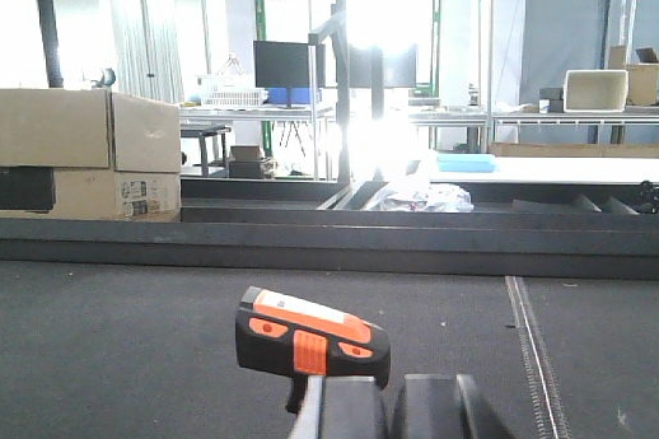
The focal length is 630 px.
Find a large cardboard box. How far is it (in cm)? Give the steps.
Position in the image: (106, 146)
Edges: (80, 90), (80, 218)
Apparent size = 218 - 90 = 128 px
Real size ≈ 21.8 cm
Distance from the camera = focal length · real size / apparent size = 630 · 21.8 / 128 = 107.3 cm
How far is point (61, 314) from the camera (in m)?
0.886
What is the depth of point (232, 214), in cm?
134.6
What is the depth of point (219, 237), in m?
1.070
